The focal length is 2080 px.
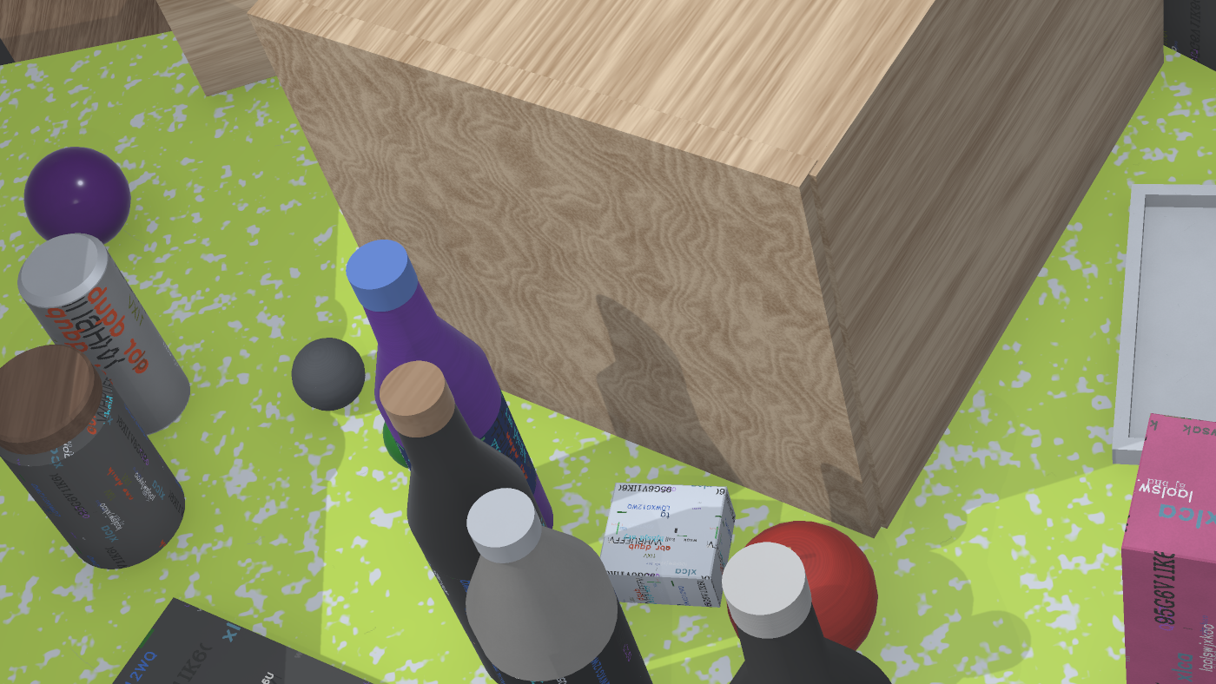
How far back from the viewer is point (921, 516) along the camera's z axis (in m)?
1.094

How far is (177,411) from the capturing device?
123.8 cm

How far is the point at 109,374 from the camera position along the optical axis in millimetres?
1190

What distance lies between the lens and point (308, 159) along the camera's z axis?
135.7cm

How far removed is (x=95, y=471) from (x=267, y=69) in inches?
15.25

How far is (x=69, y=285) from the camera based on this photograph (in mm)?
1142

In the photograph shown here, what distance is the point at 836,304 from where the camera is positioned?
94.8 centimetres

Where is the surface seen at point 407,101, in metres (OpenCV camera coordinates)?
(-0.097, -0.116, 1.001)

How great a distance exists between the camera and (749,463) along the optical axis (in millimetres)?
1103

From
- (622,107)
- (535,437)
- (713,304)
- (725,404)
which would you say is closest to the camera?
(622,107)

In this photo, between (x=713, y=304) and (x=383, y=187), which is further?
(x=383, y=187)

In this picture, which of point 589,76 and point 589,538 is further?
point 589,538

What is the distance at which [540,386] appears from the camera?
3.846ft

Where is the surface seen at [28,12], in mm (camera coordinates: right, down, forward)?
(-742, -422, 2657)

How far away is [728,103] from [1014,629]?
31.9 cm

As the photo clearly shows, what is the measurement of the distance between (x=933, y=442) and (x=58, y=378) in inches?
18.43

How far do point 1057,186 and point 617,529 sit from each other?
0.313 m

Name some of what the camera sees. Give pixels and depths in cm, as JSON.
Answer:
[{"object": "jar", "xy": [86, 458], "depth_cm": 110.4}, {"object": "box", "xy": [668, 543], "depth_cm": 108.1}]
